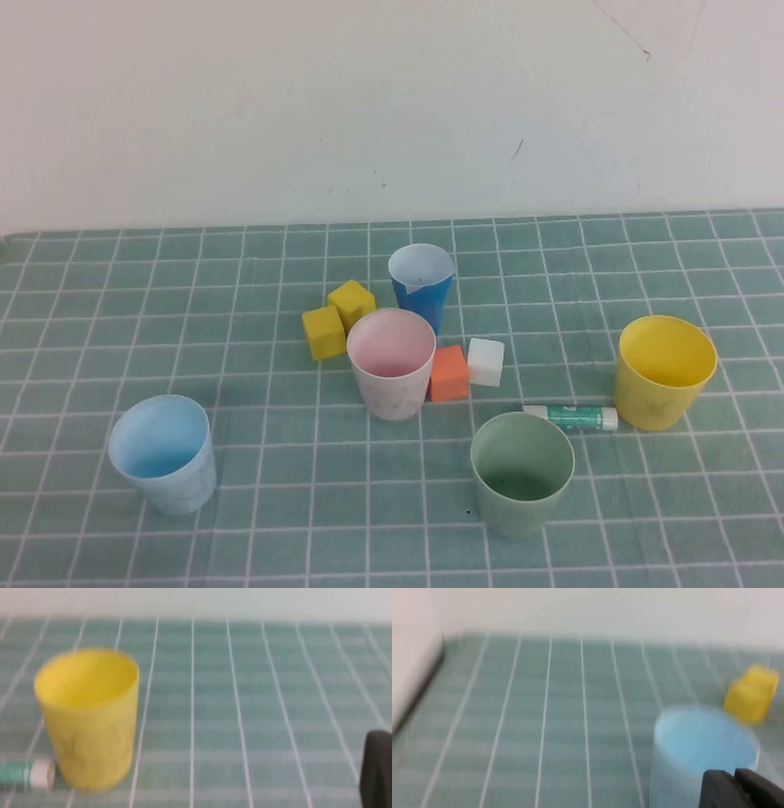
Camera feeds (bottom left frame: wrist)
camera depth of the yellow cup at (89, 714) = 32.2 cm
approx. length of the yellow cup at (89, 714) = 11.9 cm
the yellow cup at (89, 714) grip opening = 7.2 cm
